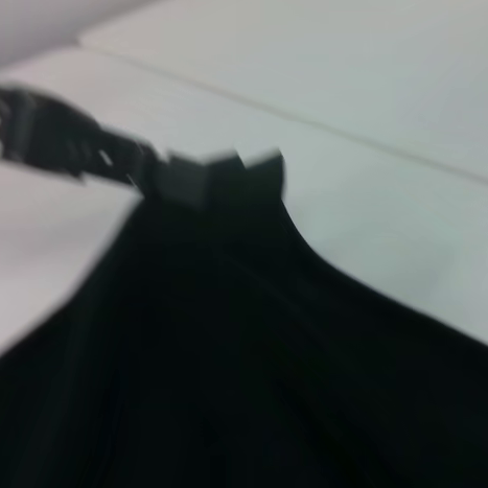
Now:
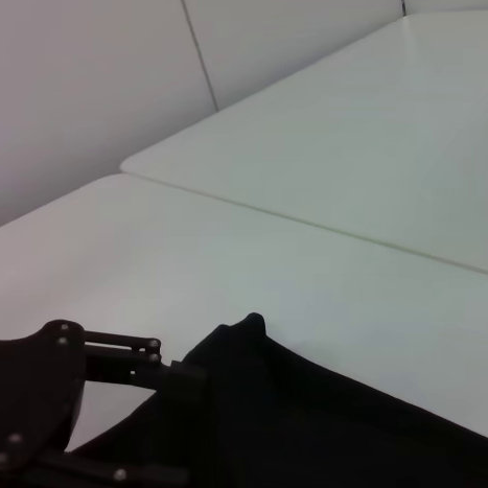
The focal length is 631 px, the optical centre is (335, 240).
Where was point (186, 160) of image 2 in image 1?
[154, 41]
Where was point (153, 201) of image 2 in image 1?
[115, 80]
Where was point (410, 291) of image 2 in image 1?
[388, 189]
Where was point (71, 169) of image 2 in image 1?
[28, 42]
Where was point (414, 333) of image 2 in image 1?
[390, 232]
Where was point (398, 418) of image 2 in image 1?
[368, 313]
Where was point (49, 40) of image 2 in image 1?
out of view
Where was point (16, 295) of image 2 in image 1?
out of view
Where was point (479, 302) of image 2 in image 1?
[460, 205]
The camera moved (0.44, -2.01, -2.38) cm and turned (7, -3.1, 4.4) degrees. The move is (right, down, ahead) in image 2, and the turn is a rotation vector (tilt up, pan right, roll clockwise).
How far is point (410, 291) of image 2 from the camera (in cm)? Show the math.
In image 1: (388, 189)
Lens distortion: small
Without the rotation = (388, 189) rotated by (-7, 3.1, -4.4) degrees = (421, 261)
Shift in y = 261 − 291 = -30 px
Pixels from centre = 261 − 240 = 21 px
Depth = (focal length × move down − pixels from centre × move ahead) / shift = (631 × (-2.01) − 21 × (-2.38)) / (-30) = (-1268.31 − (-49.98)) / (-30) = -1218.33 / (-30) = 40.6 cm
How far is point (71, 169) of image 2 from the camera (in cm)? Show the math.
In image 1: (28, 42)
Lens distortion: small
Without the rotation = (28, 42) rotated by (-7, 3.1, -4.4) degrees = (66, 149)
Shift in y = 149 − 169 = -20 px
Pixels from centre = 149 − 240 = -91 px
Depth = (focal length × move down − pixels from centre × move ahead) / shift = (631 × (-2.01) − (-91) × (-2.38)) / (-20) = (-1268.31 − 216.58) / (-20) = -1484.89 / (-20) = 74.2 cm
